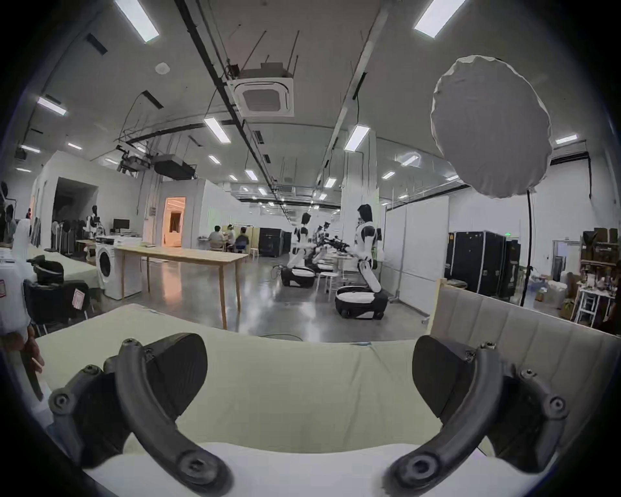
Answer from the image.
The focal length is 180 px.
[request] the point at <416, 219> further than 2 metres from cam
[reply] Yes
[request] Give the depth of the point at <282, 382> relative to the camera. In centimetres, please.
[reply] 55.8 centimetres
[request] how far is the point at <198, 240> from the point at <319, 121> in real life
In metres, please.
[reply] 6.092 metres
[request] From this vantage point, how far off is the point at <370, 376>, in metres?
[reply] 0.606 metres
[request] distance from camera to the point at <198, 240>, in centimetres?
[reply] 607.3 centimetres
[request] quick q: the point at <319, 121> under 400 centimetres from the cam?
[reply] No
